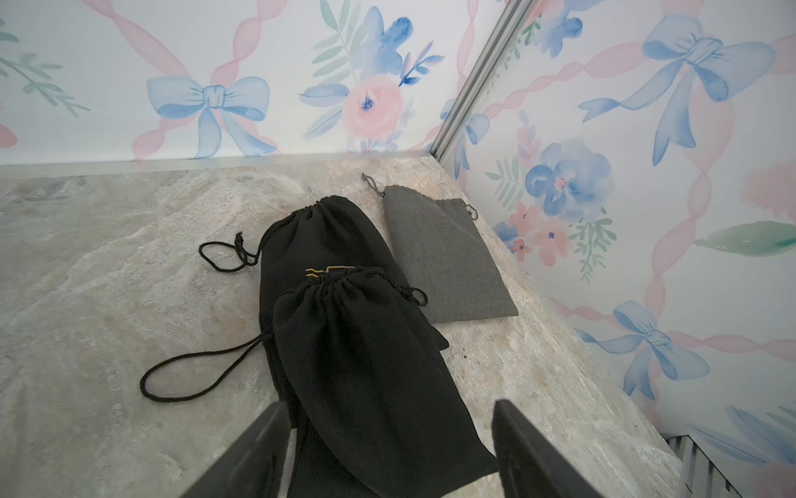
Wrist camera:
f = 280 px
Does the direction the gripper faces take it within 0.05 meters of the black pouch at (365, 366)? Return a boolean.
false

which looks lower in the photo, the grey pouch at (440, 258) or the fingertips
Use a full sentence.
In the photo, the fingertips appear lower than the grey pouch at (440, 258).

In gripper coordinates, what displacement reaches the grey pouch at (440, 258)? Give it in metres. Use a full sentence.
In the end effector's own frame, reaching the grey pouch at (440, 258) takes a move of 0.079 meters right, 0.126 meters down and 0.343 meters forward.

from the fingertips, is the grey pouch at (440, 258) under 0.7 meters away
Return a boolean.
true

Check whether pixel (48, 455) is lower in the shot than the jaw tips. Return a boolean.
True.

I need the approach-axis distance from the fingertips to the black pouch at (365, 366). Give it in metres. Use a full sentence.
Looking down the gripper's axis, the fingertips are behind the black pouch at (365, 366) by 0.094 meters.

